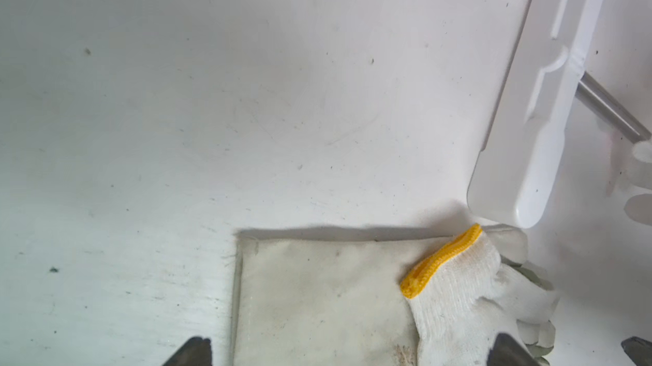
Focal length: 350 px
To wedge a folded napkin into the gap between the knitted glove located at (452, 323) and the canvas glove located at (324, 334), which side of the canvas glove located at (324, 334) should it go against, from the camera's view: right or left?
right
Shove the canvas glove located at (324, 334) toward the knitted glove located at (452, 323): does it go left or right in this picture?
right
